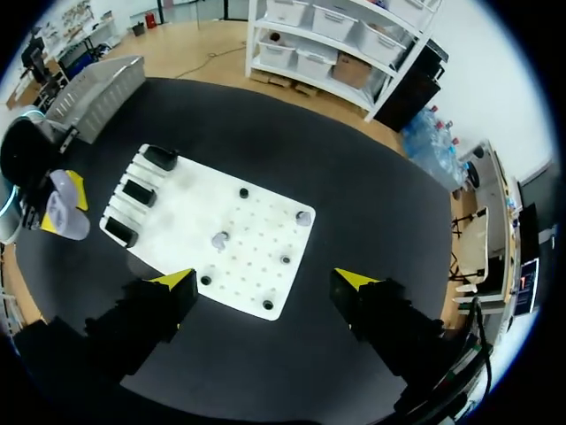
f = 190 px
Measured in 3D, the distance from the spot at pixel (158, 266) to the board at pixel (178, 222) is 2.6 inches.
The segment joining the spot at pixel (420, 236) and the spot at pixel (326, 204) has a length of 8.4 inches.
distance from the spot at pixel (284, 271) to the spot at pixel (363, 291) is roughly 6.3 inches
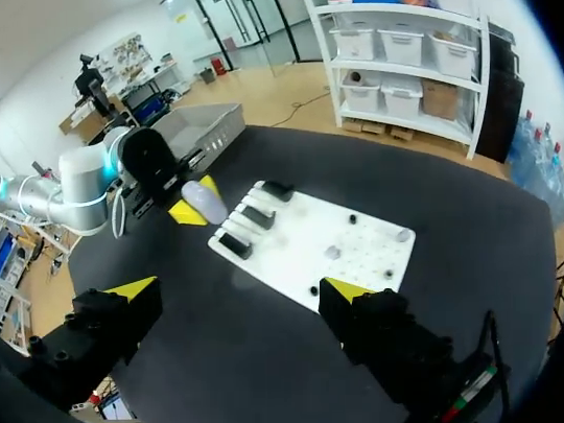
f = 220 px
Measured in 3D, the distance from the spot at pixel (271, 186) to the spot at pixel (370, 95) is 55.9 inches.
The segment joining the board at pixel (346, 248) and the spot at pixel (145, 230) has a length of 16.6 inches.
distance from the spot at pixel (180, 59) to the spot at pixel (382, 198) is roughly 188.9 inches
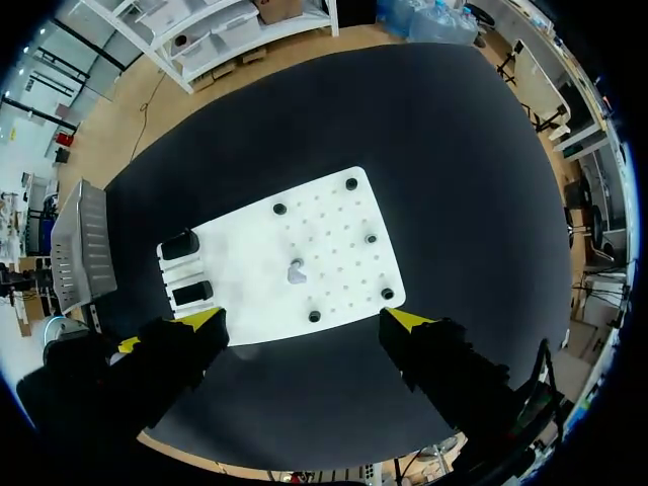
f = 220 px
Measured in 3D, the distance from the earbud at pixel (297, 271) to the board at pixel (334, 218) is 2.7 inches.
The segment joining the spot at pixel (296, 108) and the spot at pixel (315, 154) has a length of 2.9 inches.
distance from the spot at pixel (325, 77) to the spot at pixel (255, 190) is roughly 7.4 inches
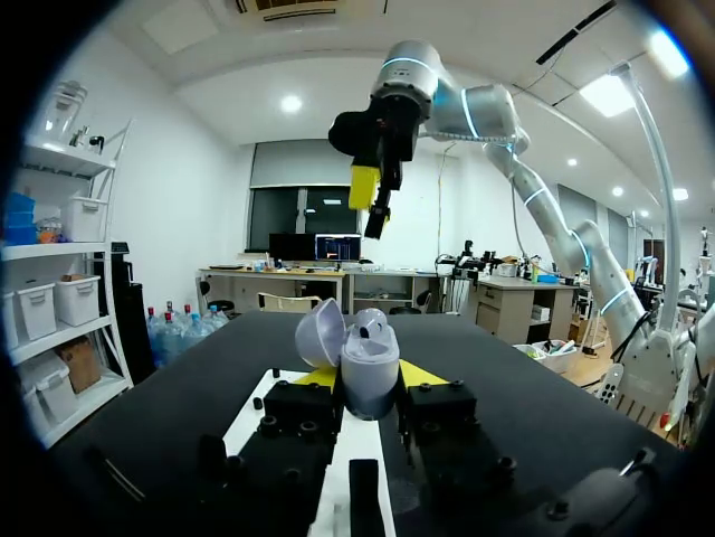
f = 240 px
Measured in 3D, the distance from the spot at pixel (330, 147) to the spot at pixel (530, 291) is 112.3 inches.
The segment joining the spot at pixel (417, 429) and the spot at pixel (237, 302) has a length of 119.8 inches.
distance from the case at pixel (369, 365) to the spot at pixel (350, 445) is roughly 6.3 inches
